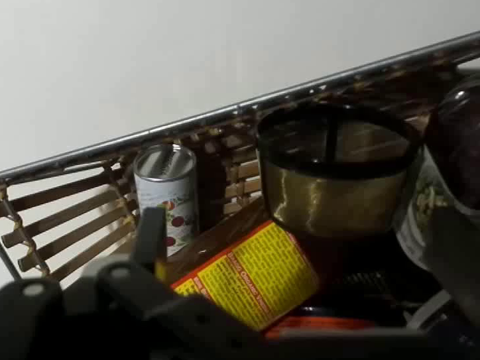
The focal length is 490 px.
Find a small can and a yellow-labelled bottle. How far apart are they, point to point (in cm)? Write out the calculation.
Small can: pixel (166, 195), depth: about 29.1 cm
Yellow-labelled bottle: pixel (254, 275), depth: about 27.9 cm
Offset in the image plane: about 6.9 cm
Depth offset = 29.1 - 27.9 = 1.2 cm
Straight-line distance = sqrt(offset in the image plane^2 + depth offset^2) = sqrt(6.9^2 + 1.2^2) = 7.0 cm
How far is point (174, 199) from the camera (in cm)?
29.4
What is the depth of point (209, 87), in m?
0.312
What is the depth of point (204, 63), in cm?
30.6
